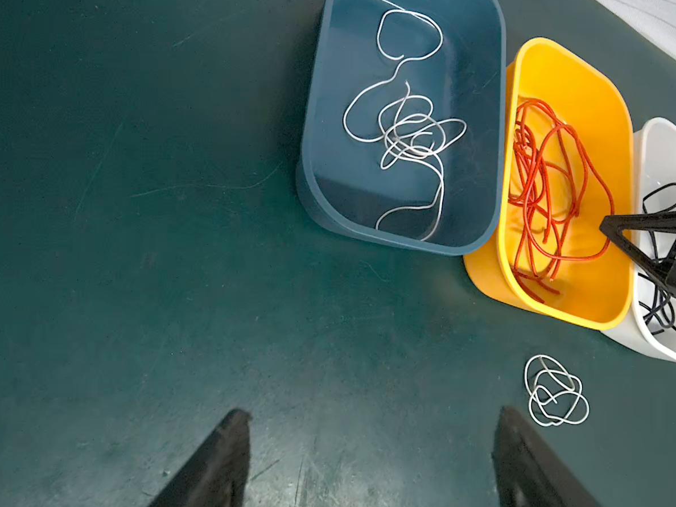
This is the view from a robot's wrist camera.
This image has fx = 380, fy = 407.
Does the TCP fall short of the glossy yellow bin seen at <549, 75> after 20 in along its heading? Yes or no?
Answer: no
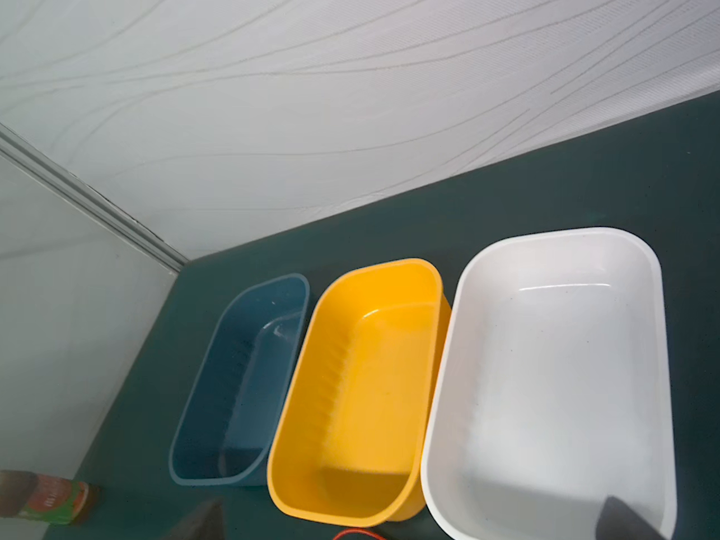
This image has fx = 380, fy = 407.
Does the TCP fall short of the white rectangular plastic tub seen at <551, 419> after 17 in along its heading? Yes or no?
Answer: no
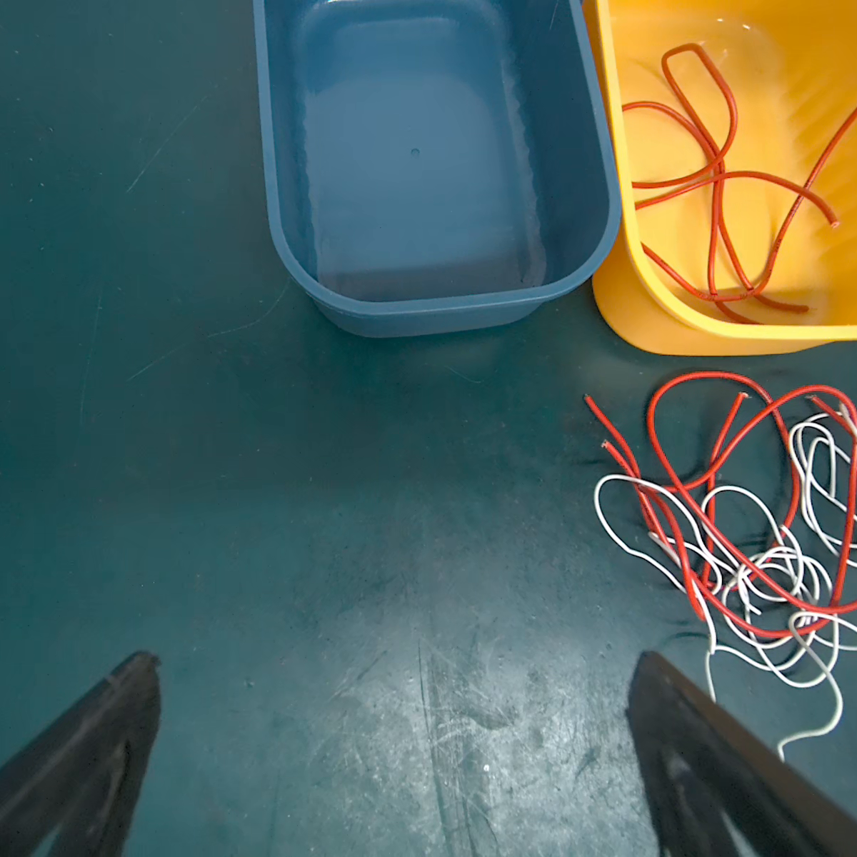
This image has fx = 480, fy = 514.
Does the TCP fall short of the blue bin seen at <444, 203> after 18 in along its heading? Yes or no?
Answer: no
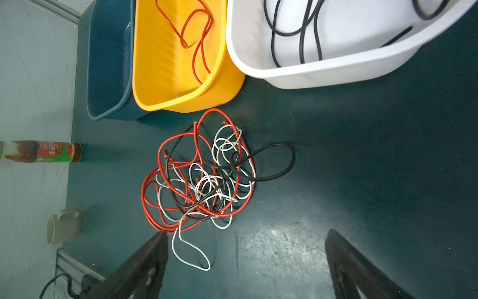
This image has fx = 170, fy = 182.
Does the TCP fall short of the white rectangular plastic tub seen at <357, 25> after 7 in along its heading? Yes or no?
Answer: no
